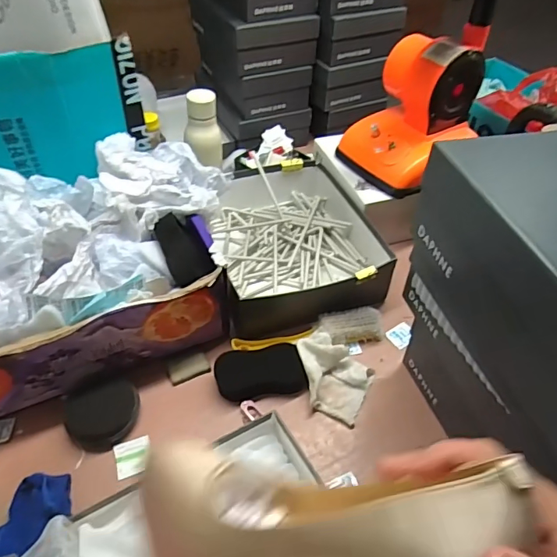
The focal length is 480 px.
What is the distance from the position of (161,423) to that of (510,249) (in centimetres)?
47.2

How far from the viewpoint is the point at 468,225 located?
431 mm

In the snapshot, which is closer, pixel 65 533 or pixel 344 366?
pixel 65 533

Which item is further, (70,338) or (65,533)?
(70,338)

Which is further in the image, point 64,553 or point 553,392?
point 64,553

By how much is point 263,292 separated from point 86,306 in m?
0.30

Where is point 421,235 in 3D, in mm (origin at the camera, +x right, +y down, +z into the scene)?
(156, -47, 520)

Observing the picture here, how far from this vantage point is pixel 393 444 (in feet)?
2.01

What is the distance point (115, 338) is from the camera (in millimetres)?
621

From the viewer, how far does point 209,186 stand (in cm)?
72.1

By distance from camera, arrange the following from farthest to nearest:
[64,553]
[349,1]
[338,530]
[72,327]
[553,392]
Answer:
[349,1]
[72,327]
[64,553]
[553,392]
[338,530]

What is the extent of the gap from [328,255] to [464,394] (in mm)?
367

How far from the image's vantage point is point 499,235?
0.39 metres

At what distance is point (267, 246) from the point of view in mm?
830

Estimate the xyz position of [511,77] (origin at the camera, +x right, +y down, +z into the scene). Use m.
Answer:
(0.535, -0.462, 1.092)

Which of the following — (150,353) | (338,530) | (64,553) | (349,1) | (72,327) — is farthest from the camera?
(349,1)

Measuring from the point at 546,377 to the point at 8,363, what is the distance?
1.836ft

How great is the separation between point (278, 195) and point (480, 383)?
1.795ft

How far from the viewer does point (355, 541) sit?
0.24 metres

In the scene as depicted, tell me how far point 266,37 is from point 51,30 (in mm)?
437

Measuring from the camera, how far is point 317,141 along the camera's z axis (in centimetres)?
91.9

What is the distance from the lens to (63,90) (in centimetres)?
65.5

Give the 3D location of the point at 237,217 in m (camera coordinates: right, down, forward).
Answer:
(-0.077, -0.115, 0.895)
